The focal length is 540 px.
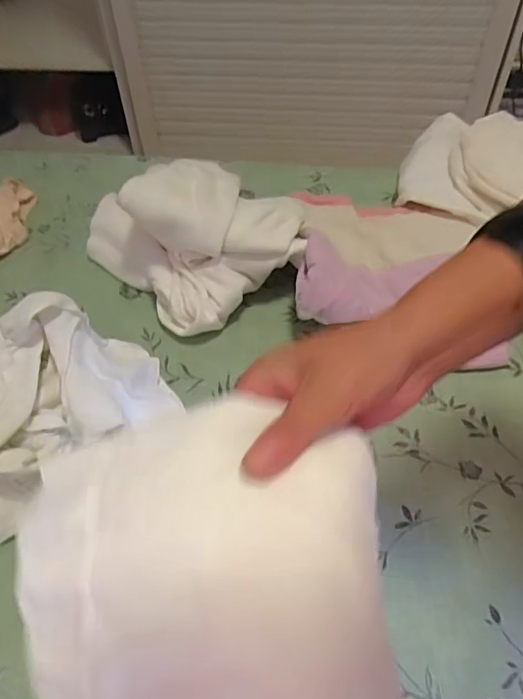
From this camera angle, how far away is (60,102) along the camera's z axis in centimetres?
161.1

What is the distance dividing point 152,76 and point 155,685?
1485 millimetres

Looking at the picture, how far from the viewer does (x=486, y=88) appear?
1.48m

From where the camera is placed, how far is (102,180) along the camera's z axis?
0.92 metres

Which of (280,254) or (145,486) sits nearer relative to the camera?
(145,486)

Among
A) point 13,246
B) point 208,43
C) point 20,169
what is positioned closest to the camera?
point 13,246

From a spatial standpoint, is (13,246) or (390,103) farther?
(390,103)

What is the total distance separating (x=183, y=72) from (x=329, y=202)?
0.83 m

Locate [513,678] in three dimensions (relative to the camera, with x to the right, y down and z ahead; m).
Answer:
(0.228, 0.297, 0.477)

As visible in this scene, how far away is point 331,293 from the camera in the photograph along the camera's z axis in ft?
2.10

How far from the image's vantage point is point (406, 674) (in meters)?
0.49

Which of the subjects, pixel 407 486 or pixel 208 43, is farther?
pixel 208 43

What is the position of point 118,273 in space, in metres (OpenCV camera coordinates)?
(-0.212, -0.112, 0.800)

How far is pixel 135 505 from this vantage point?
9.23 inches

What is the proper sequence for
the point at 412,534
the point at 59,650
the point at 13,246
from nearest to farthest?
1. the point at 59,650
2. the point at 412,534
3. the point at 13,246

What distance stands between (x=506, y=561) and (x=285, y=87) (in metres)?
1.33

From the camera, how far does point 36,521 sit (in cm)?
25.1

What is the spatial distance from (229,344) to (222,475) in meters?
0.48

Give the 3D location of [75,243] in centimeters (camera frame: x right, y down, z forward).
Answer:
(-29.6, -16.7, 85.7)

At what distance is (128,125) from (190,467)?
1.56 m

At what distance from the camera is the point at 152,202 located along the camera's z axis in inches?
26.02

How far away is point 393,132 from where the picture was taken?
153.2 cm

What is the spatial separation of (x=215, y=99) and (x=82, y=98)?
0.41m
